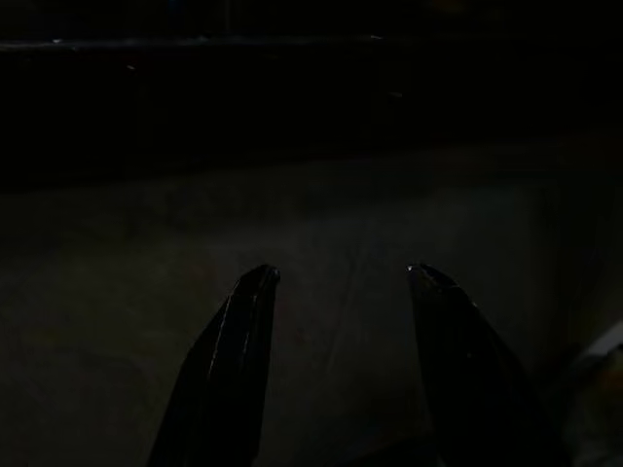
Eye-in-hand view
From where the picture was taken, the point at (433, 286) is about 9 cm away.
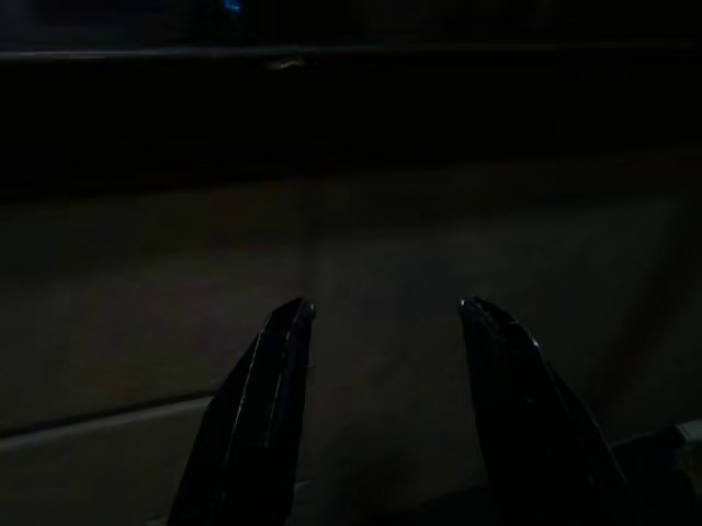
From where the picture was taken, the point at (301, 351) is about 9 cm away.
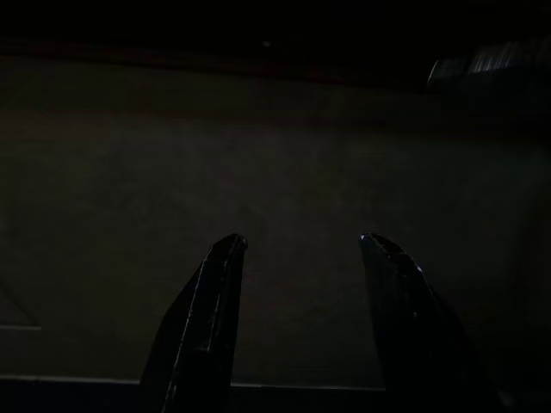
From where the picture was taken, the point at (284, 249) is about 38 cm away.
